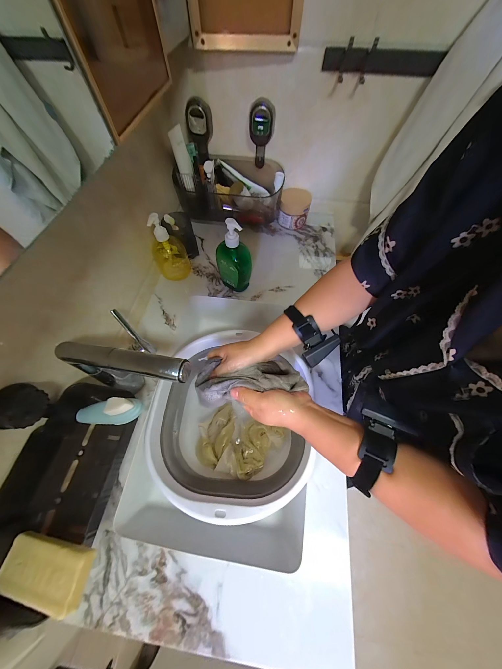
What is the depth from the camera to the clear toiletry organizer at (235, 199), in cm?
65.2
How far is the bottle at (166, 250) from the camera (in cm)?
54.9
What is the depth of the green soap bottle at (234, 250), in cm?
51.5
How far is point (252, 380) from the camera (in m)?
0.332
